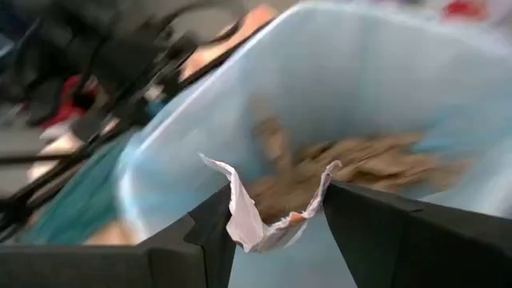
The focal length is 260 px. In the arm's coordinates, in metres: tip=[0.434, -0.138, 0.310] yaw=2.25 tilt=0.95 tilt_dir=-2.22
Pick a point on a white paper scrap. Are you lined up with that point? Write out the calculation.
White paper scrap: pixel (244, 215)
Where the gripper would land if lowered straight down: (335, 271)
Gap right in the image ≈ -0.010 m
Gap up in the image ≈ -0.015 m (measured in the arm's xy plane; from this camera angle, the point appears above the landing spot)
Image right, in the arm's axes = (cos(yaw), sin(yaw)) = (cos(2.25), sin(2.25)) = (-0.628, 0.778)
Image up, in the arm's axes = (-sin(yaw), cos(yaw)) = (-0.778, -0.628)
Move = gap right * image right + gap up * image up = -0.010 * (-0.628, 0.778) + (-0.015) * (-0.778, -0.628) = (0.018, 0.002) m
Goal = tip + move = (0.434, -0.138) + (0.018, 0.002) = (0.452, -0.136) m
Length of the move = sqrt(0.018^2 + 0.002^2) = 0.018 m
Lined up (within 0.02 m)? 0.018 < 0.02, so yes
